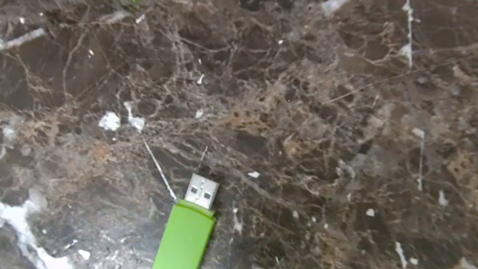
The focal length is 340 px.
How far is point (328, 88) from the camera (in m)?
0.14
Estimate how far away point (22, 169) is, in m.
0.16
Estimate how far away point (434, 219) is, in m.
0.14
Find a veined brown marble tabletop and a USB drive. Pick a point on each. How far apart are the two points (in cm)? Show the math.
Veined brown marble tabletop: at (444, 74), depth: about 14.0 cm
USB drive: at (182, 256), depth: about 14.3 cm
Offset in the image plane: about 12.9 cm
Depth offset = 14.3 - 14.0 = 0.3 cm
Straight-line distance = sqrt(offset in the image plane^2 + depth offset^2) = sqrt(12.9^2 + 0.3^2) = 12.9 cm
